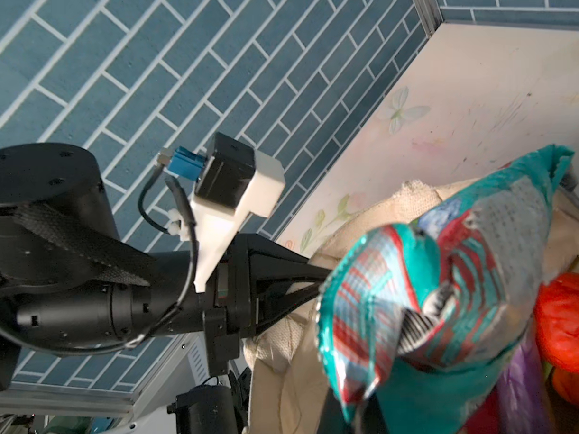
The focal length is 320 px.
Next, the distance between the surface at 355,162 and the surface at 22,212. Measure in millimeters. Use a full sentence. Measured point to point, the surface at 355,162 and the surface at 22,212 are 538mm apart.
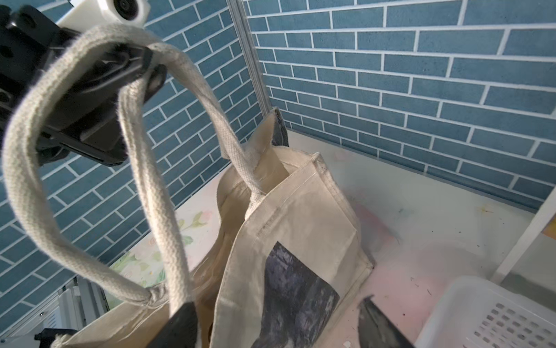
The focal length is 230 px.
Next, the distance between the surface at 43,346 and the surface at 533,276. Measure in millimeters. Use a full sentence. Measured point to point, the surface at 43,346 and the surface at 533,276 are 784mm apart.
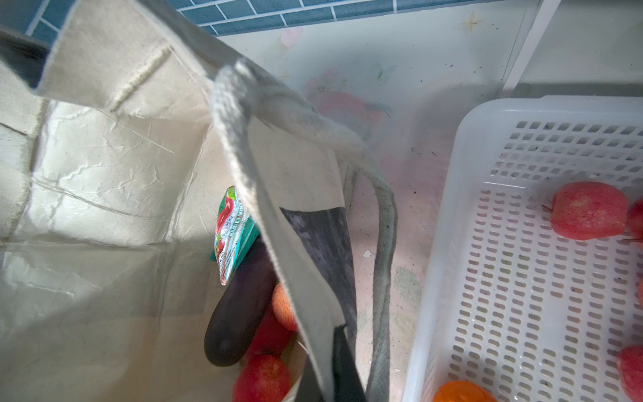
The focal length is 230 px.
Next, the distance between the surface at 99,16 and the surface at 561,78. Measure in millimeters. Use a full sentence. Measured point to point, the surface at 99,16 and the surface at 561,78 are 460mm apart.
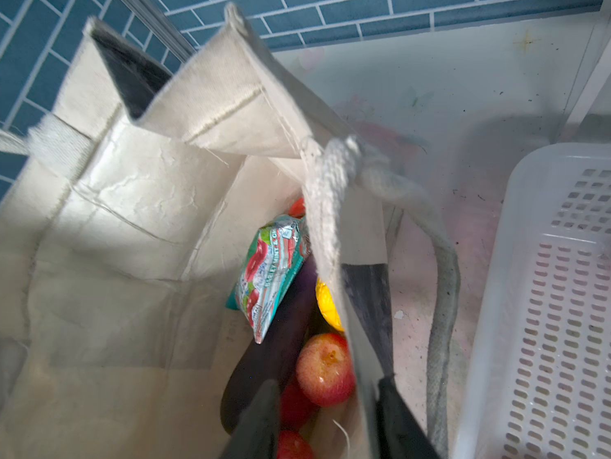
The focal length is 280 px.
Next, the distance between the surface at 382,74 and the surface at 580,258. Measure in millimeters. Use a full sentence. Measured point to point, the surface at 382,74 and the surface at 580,258 are 352mm apart.
